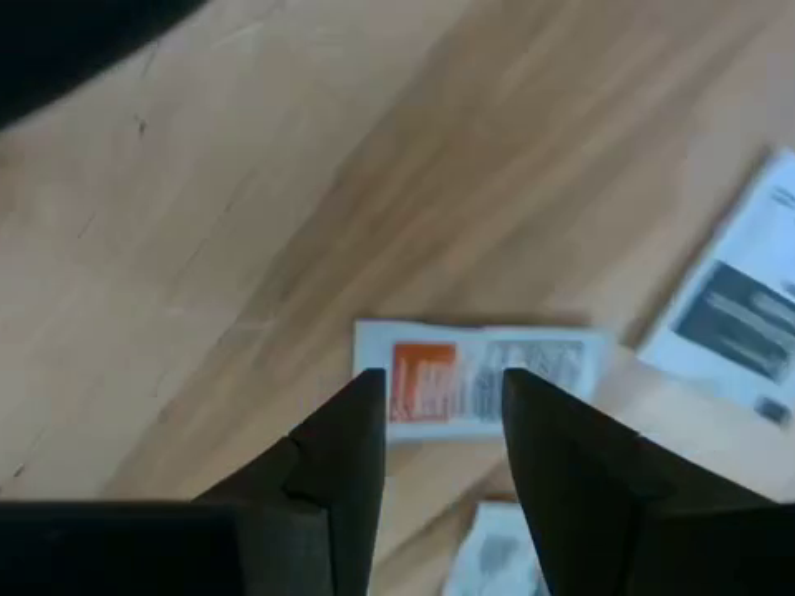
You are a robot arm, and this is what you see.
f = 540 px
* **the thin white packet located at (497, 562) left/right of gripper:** Right
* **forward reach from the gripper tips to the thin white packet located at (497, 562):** 3.8 cm
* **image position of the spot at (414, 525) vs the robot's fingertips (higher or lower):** Lower
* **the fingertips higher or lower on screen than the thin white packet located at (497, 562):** Higher
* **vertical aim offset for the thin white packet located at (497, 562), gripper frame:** 8.3 cm down
